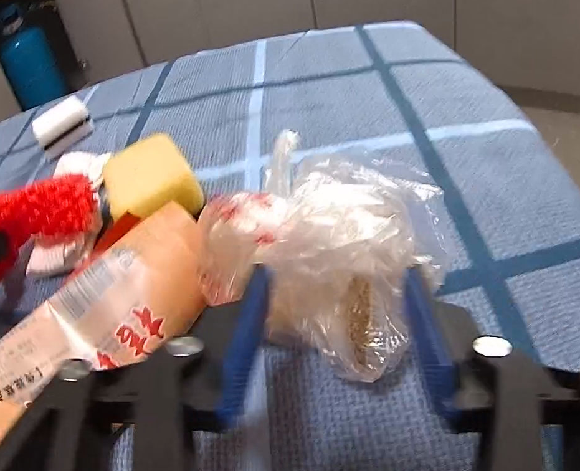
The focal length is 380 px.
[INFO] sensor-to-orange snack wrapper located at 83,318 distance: 14.7 cm
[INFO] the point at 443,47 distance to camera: 30.7 cm
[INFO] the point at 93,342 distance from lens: 14.4 cm
